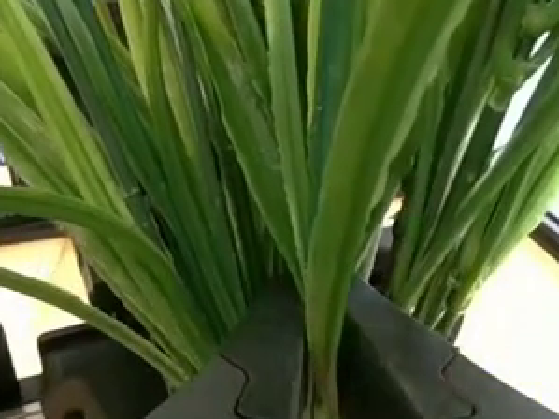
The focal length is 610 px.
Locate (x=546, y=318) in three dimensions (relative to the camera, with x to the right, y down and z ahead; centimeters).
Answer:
(15.6, 6.4, 35.4)

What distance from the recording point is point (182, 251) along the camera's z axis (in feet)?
0.378

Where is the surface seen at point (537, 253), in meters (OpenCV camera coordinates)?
(0.178, 0.030, 0.418)

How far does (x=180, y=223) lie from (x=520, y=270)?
338 mm

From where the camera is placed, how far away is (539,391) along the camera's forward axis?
30.1 cm

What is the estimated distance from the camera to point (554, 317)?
1.160 feet

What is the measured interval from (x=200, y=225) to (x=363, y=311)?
0.039 metres

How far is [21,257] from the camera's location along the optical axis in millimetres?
448

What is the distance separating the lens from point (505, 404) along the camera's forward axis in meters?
0.062

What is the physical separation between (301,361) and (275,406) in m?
0.012

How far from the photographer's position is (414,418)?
6.2 cm

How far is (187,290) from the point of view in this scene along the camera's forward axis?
117mm

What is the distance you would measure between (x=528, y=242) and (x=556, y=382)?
0.480 ft

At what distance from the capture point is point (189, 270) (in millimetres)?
116

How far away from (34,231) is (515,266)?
36.5 centimetres

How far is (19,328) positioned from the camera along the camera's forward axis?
14.49 inches

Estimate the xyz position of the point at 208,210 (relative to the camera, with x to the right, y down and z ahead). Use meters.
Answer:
(-0.013, 0.000, 0.113)
